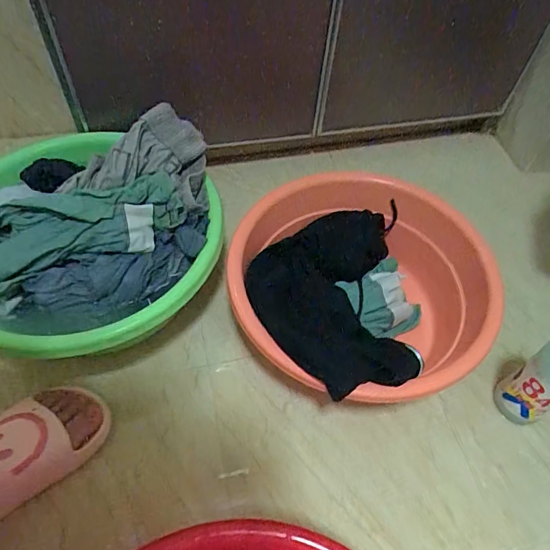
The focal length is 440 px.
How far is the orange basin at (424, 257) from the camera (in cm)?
61.9
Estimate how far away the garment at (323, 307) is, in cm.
62.3
